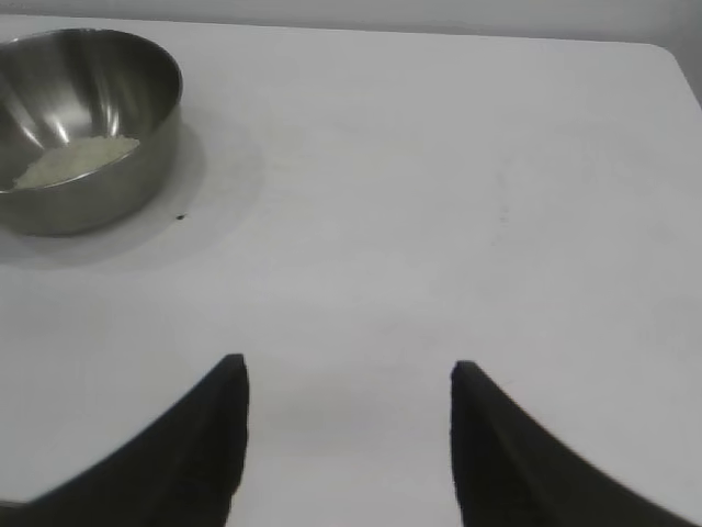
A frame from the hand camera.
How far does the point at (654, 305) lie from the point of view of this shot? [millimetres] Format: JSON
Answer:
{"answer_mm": 376}
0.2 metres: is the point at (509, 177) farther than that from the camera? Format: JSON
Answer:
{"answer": true}
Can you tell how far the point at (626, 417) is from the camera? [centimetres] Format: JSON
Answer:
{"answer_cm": 33}
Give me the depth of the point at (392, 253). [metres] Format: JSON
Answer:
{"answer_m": 0.40}
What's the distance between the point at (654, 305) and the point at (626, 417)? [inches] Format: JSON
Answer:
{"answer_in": 3}
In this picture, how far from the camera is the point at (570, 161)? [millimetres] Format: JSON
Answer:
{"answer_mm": 462}
